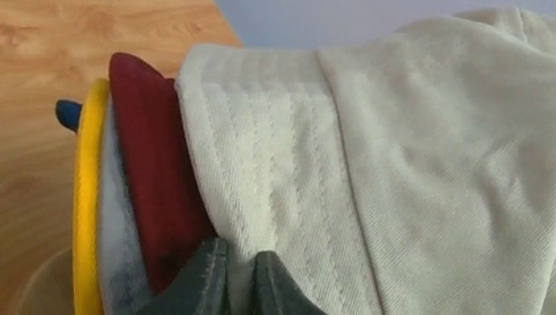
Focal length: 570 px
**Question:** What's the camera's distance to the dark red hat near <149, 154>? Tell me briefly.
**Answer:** It's roughly 5.9in from the lens.

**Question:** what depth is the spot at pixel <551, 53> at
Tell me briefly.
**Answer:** I'd estimate 8.0in.

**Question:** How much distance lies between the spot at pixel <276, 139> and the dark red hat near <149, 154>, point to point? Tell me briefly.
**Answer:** Roughly 1.5in.

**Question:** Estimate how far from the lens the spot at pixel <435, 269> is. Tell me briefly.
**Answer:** It's about 6.3in away.

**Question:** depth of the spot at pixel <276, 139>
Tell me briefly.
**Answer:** 6.5in or so.

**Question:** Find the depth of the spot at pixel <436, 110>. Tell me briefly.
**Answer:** I'd say 7.2in.

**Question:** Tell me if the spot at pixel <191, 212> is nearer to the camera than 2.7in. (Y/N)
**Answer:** N

